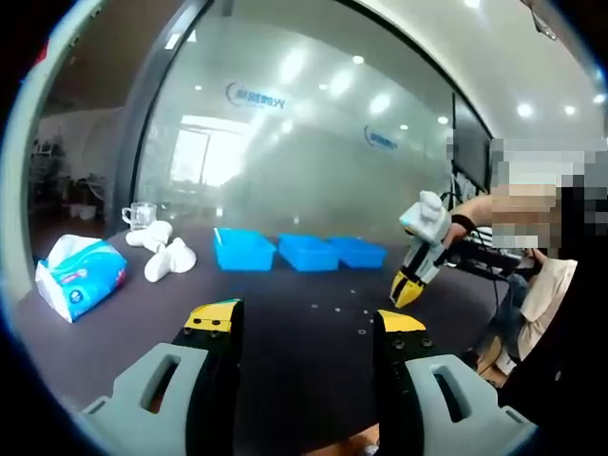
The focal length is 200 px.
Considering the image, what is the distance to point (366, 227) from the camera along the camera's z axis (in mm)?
968

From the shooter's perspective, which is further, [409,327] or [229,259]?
[229,259]

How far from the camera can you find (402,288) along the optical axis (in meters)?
0.342

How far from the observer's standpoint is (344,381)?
149 mm

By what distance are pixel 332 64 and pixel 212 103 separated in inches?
23.30

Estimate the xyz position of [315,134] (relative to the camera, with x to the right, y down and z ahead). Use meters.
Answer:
(0.025, -0.360, 0.790)

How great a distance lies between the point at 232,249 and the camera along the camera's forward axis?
368 mm

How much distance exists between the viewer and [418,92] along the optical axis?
1.005m

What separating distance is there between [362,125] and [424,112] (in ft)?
1.969

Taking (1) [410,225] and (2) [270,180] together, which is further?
(2) [270,180]

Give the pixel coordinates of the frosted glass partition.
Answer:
[313,142]

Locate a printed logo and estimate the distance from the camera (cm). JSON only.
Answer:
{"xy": [255, 96], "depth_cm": 66.7}

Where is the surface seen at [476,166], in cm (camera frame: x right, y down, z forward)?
(89.4, -28.9, 77.7)

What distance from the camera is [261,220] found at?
2.516 ft

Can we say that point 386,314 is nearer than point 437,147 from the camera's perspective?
Yes

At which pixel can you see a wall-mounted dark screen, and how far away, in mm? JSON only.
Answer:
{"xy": [470, 142], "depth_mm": 710}

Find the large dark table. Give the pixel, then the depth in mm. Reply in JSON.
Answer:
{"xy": [285, 313], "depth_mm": 270}

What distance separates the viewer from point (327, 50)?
0.731m

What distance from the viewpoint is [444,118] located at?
114.9 centimetres

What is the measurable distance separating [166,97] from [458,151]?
1227 mm

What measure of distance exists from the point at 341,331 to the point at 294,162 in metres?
0.664
